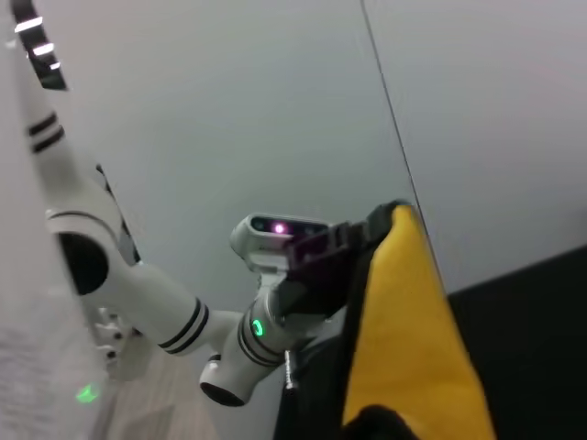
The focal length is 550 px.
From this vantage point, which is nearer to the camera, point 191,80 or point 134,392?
point 191,80

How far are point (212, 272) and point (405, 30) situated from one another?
435mm

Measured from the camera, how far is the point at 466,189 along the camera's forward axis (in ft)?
2.702

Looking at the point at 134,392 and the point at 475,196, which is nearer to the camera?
the point at 475,196

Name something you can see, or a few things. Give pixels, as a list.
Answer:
- towel (404, 340)

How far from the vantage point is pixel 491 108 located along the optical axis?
0.807m

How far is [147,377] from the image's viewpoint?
3.099m

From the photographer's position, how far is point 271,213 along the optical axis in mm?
794

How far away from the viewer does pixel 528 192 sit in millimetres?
835

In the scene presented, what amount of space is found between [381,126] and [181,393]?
7.722ft

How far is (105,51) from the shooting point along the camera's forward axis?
28.69 inches

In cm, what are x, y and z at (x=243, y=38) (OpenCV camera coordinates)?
(-7.5, -24.5, 74.9)

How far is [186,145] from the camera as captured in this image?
0.763 meters

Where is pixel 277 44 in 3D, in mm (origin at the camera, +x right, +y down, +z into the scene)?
(-30, -240, 755)

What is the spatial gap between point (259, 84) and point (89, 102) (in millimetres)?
224

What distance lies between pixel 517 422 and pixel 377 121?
0.448 metres

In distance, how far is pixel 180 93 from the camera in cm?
75.1
